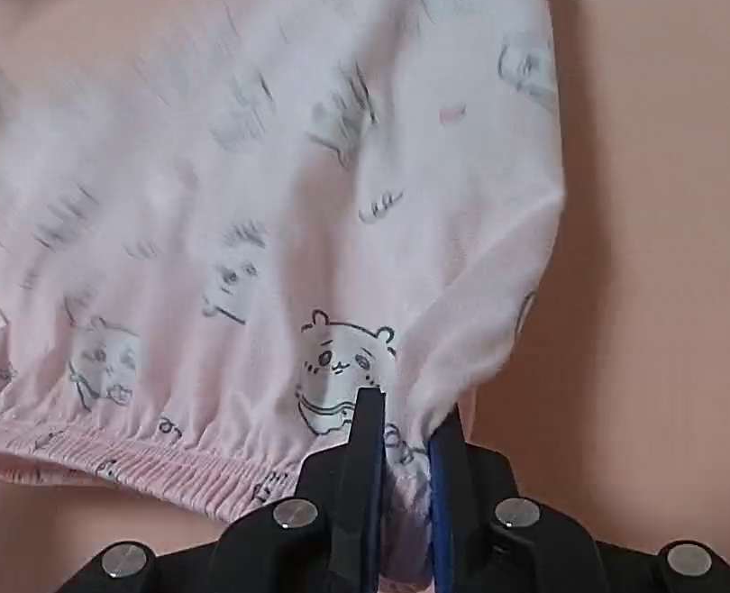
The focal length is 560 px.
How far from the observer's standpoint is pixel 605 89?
0.27m

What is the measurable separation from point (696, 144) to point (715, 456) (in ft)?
0.50

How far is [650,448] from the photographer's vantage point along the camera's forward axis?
0.18m

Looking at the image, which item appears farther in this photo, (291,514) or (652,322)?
(652,322)

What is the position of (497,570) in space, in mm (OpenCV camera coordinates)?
(18, 38, 69)

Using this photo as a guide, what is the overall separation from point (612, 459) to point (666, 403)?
0.100ft

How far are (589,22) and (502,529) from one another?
1.057 feet

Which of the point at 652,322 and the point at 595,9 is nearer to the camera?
the point at 652,322

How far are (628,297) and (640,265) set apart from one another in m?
0.02

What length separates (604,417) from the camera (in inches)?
7.77

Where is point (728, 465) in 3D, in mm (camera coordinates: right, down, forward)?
(133, 66, 169)

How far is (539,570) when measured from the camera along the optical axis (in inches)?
2.52

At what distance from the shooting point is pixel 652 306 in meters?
0.21

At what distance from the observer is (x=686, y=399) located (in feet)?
0.61

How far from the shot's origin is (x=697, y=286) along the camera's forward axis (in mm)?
205

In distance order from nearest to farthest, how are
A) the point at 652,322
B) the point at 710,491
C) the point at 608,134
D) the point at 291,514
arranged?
the point at 291,514
the point at 710,491
the point at 652,322
the point at 608,134

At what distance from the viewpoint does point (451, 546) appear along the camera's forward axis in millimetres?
74
